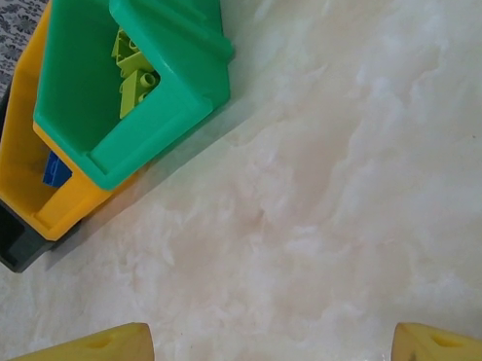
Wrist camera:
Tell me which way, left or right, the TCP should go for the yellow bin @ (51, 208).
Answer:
Should be left.
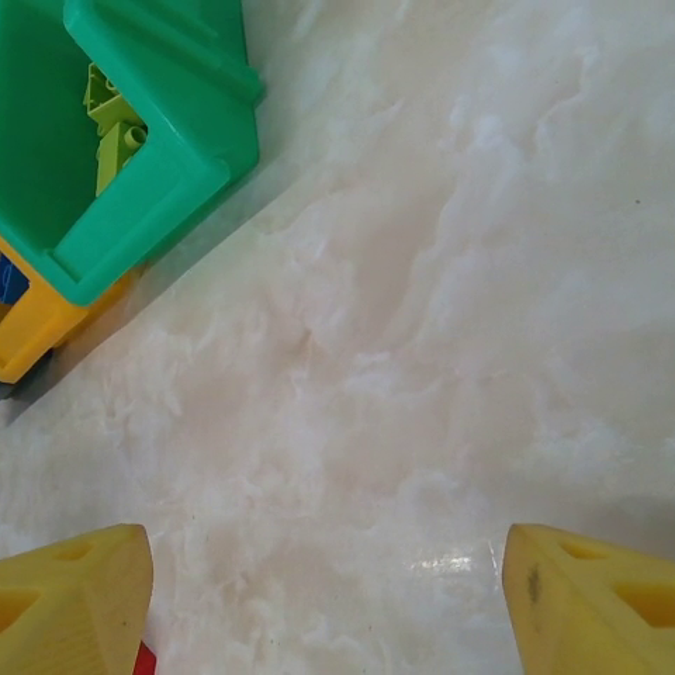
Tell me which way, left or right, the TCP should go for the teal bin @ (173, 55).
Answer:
Should be left.
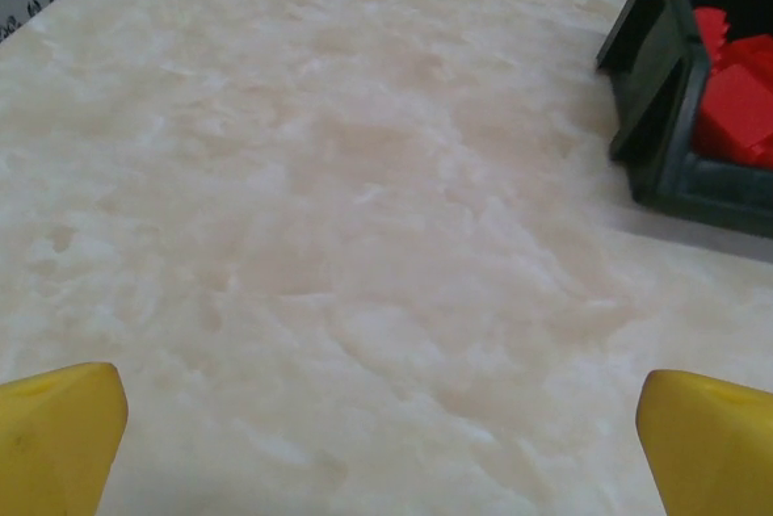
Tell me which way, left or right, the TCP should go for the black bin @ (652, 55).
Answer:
Should be right.
